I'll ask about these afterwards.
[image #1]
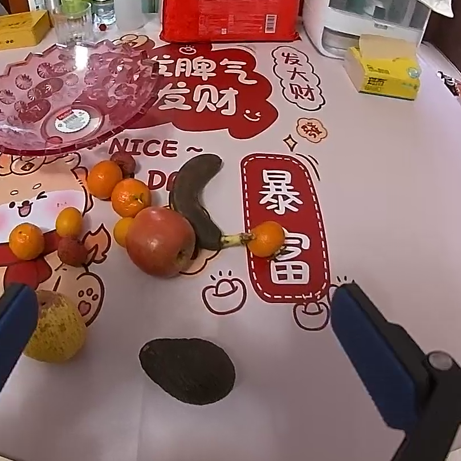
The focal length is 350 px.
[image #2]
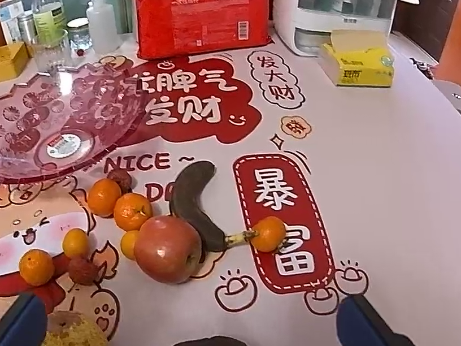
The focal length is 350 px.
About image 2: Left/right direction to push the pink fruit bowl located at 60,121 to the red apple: right.
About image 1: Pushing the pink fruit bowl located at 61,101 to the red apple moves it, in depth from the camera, closer
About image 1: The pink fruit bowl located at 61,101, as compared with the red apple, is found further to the left in the image.
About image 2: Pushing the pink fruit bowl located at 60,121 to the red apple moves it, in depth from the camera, closer
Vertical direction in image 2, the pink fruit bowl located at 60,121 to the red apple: down.
